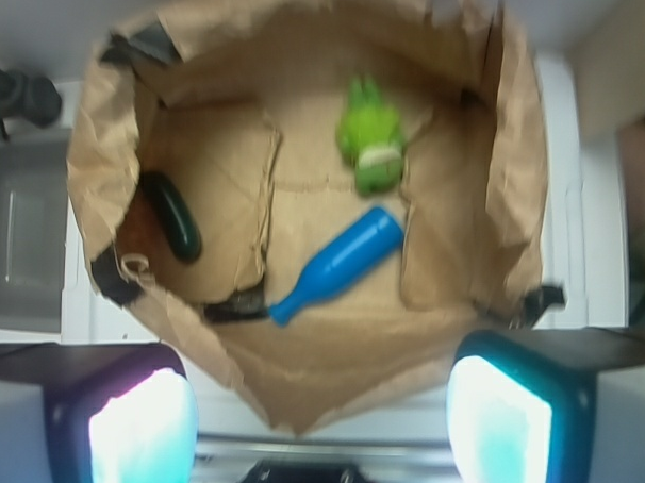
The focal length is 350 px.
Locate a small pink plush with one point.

I can't spot any small pink plush.

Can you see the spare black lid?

Nope

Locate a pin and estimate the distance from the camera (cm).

(338, 265), 24.7 centimetres

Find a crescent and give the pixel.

I don't see a crescent.

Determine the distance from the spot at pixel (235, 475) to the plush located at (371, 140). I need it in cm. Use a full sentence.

The estimated distance from the plush located at (371, 140) to the spot at pixel (235, 475) is 27.0 centimetres.

